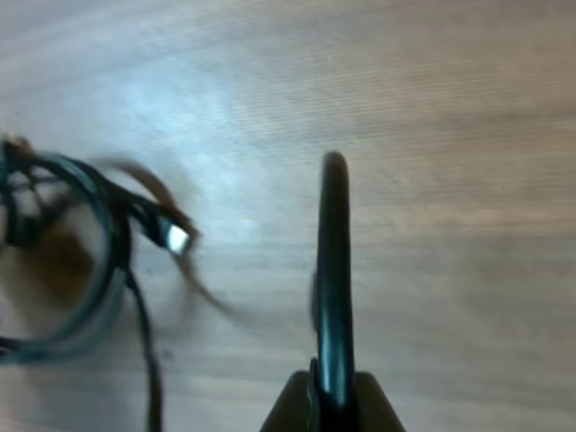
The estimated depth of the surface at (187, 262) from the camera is 327 mm.
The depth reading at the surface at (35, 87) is 373 mm.
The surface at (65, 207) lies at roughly 366 mm from the camera.
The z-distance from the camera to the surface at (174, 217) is 329 mm.
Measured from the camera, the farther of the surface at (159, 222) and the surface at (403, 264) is the surface at (159, 222).
